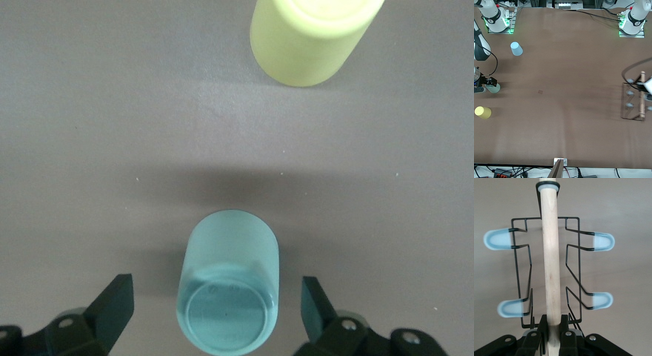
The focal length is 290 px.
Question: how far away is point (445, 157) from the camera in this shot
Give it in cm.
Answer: 22 cm.

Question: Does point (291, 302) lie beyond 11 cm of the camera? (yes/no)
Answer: Yes.

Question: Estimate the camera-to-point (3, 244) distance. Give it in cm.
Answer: 24 cm.

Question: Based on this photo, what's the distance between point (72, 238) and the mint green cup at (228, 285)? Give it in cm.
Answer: 16 cm.

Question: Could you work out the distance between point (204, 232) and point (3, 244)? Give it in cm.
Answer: 18 cm.

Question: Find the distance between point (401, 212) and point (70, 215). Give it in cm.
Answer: 27 cm.

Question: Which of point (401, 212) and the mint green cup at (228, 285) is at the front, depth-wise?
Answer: The mint green cup at (228, 285).

